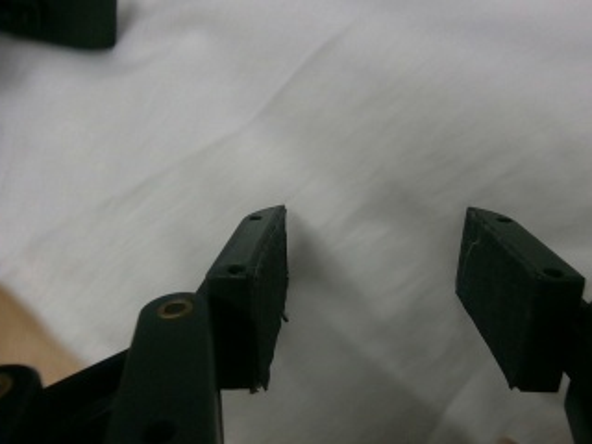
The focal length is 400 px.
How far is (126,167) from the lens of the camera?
0.177m

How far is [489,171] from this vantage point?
121mm

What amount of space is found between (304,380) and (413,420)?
0.032 metres

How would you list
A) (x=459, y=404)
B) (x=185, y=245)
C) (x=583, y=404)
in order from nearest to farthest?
1. (x=583, y=404)
2. (x=459, y=404)
3. (x=185, y=245)

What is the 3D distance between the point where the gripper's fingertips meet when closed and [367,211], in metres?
0.024

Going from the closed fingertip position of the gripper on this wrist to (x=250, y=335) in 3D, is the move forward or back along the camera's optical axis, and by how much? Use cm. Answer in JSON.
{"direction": "back", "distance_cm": 3.7}

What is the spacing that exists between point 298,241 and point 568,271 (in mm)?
86

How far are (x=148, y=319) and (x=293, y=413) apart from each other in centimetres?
6.5

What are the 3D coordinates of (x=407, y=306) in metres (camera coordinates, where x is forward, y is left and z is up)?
(0.118, -0.034, -0.025)

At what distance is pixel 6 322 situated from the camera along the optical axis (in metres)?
0.189

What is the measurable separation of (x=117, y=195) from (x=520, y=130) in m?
0.154

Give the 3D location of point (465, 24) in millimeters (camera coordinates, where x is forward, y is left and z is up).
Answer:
(155, -68, 79)

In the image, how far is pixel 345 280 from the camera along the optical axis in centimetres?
12.6

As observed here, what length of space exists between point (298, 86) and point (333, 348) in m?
0.104

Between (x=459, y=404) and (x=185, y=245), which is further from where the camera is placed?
(x=185, y=245)

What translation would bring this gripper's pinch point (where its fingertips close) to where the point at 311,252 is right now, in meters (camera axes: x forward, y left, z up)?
(0.024, 0.014, -0.004)

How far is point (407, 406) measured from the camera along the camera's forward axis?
0.107m

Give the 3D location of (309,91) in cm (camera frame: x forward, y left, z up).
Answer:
(16.2, -0.6, 5.2)

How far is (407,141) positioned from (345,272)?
5.0 cm

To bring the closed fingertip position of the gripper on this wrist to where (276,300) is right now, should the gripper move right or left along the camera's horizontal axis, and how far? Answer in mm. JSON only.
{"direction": "left", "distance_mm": 24}

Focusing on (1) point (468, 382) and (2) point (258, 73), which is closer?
(1) point (468, 382)

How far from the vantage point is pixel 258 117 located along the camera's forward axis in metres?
0.165

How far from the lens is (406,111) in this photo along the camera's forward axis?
5.51 inches

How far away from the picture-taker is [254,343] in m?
0.074

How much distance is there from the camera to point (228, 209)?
0.155 m

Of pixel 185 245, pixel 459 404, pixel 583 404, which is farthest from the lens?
pixel 185 245

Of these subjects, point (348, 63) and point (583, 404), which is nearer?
point (583, 404)
